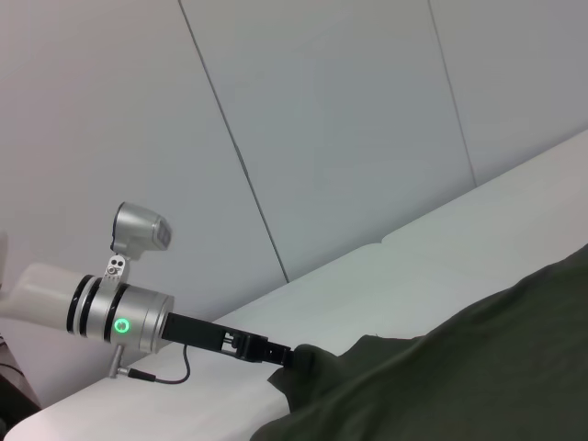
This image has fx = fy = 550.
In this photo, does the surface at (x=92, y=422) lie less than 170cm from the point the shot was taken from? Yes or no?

yes

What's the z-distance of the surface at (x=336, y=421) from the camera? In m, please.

Looks like 0.498m.

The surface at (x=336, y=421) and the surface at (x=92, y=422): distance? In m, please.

That's roughly 0.351m.

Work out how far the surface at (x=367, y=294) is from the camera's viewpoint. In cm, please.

74.4cm, roughly.

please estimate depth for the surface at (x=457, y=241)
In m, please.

Approximately 0.803m.

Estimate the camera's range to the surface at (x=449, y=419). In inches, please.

18.1in, roughly.

